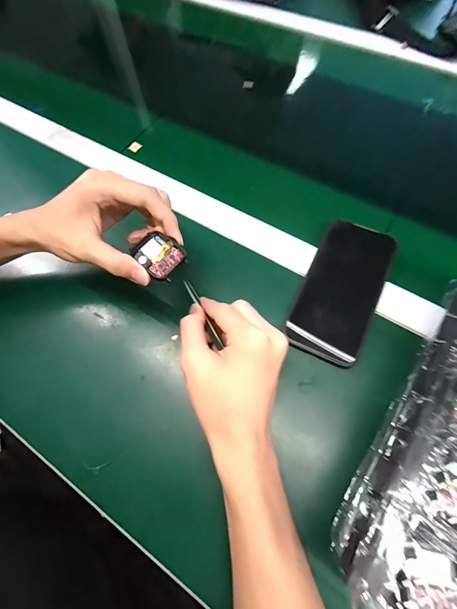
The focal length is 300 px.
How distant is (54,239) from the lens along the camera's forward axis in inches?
10.71

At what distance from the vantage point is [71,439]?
0.31 m

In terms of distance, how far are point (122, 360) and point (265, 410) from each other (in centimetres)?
18.8

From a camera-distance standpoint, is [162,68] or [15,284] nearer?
[15,284]

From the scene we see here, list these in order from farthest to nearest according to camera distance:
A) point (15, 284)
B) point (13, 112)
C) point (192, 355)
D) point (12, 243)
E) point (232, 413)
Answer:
point (13, 112) > point (15, 284) > point (12, 243) > point (192, 355) > point (232, 413)

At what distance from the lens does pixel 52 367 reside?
352 mm

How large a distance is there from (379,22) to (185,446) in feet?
2.37

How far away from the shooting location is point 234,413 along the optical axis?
0.744 feet

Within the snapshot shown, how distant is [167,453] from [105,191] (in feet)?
0.85

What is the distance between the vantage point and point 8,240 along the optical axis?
0.29 meters

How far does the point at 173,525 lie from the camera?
0.966 ft

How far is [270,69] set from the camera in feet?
2.42

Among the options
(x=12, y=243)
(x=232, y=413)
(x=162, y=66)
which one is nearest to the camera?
(x=232, y=413)

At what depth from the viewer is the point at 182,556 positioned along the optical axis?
11.13 inches

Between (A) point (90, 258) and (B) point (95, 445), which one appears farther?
(B) point (95, 445)

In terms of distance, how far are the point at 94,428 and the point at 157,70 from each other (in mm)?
1057

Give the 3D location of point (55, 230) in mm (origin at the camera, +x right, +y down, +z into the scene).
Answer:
(-155, -66, 271)

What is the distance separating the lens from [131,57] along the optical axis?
2.934ft

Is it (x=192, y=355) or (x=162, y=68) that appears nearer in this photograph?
(x=192, y=355)

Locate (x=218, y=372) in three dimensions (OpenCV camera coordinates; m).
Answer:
(-0.008, 0.053, 0.237)

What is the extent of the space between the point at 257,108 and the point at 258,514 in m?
0.93

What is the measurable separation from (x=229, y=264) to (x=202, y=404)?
19.0 centimetres

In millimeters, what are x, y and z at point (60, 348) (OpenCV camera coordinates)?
(-200, 52, 360)
